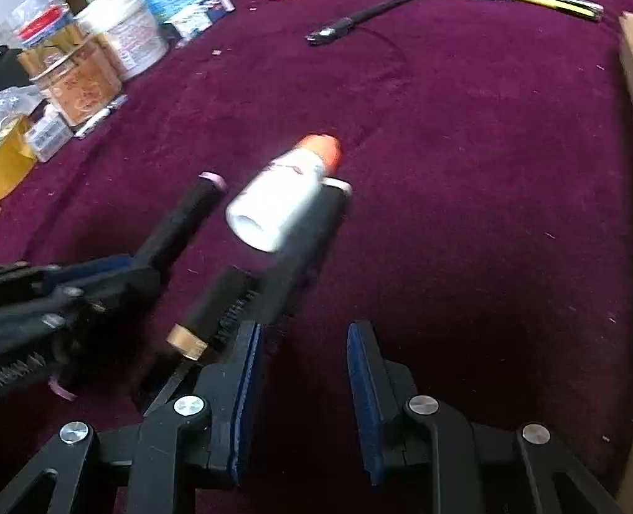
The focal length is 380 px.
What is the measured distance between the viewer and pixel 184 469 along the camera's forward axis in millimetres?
62

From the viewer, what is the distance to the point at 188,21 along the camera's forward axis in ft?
1.235

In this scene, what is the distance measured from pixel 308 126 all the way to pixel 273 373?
15.0cm

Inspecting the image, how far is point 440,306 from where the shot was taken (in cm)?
14.2

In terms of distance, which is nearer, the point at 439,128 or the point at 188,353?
the point at 188,353

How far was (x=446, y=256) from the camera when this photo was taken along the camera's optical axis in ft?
0.502

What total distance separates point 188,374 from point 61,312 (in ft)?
0.184

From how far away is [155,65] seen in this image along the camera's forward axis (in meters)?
0.375

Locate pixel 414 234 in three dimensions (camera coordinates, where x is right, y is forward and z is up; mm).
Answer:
(43, 164, 10)

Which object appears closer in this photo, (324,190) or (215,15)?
(324,190)

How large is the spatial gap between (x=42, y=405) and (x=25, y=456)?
0.035 meters

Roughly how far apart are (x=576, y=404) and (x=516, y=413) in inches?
0.93

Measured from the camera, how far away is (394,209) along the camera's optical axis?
0.174 metres

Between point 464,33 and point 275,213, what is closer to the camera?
point 275,213

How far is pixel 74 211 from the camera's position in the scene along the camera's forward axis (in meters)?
0.255

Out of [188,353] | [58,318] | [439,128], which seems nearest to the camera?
[58,318]

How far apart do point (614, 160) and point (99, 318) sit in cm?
26.0

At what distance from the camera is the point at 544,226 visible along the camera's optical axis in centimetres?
14.6

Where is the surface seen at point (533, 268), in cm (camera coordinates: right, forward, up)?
(8.8, 13.8, -0.6)

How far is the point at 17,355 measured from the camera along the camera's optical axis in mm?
94

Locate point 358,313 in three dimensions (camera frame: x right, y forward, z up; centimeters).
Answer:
(1.7, 15.1, -2.2)

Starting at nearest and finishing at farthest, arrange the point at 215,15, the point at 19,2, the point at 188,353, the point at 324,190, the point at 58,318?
1. the point at 58,318
2. the point at 188,353
3. the point at 324,190
4. the point at 215,15
5. the point at 19,2

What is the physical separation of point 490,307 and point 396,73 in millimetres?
175
